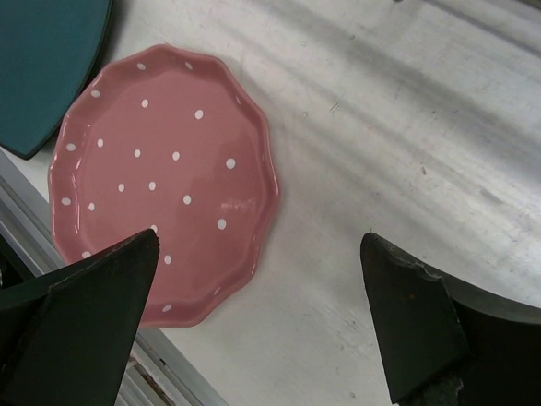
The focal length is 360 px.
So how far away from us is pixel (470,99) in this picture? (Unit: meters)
I'd estimate 0.198 m.

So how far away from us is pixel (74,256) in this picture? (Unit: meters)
I'd estimate 0.278 m.

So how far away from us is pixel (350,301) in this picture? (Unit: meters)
I'd estimate 0.219 m.

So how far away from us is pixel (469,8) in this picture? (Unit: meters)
I'd estimate 0.200 m.

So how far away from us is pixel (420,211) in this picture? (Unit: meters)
I'd estimate 0.206 m.

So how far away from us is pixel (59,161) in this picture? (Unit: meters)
I'd estimate 0.283 m.

